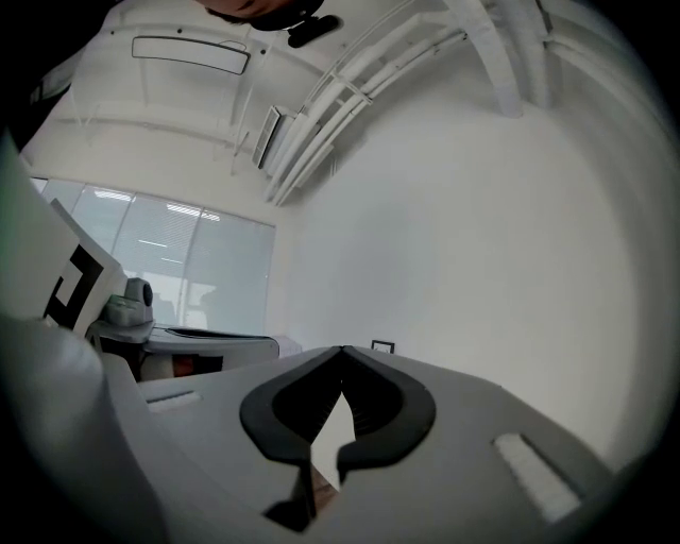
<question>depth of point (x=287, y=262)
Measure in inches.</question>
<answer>92.1 inches</answer>
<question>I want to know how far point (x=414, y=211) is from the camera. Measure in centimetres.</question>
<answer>85.8 centimetres</answer>
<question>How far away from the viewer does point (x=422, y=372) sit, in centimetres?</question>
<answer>6.6 centimetres</answer>
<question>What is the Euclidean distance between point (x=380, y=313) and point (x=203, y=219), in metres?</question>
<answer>2.474 metres</answer>
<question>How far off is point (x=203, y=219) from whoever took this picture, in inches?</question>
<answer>68.6 inches</answer>
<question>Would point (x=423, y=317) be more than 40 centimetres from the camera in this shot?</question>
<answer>yep</answer>
